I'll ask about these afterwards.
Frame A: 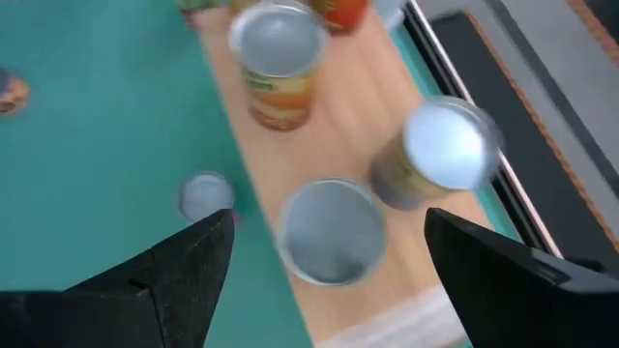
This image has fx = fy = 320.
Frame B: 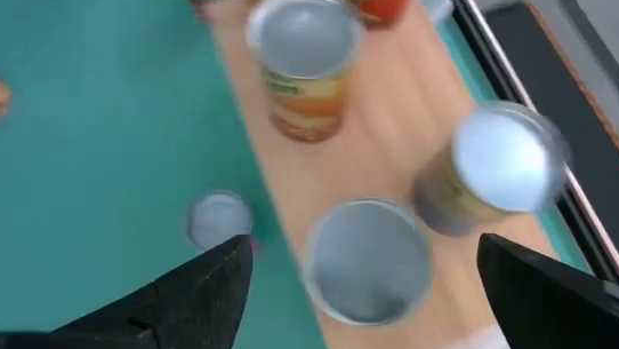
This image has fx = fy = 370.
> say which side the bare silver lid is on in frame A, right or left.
right
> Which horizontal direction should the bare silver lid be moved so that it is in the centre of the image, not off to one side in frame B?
left
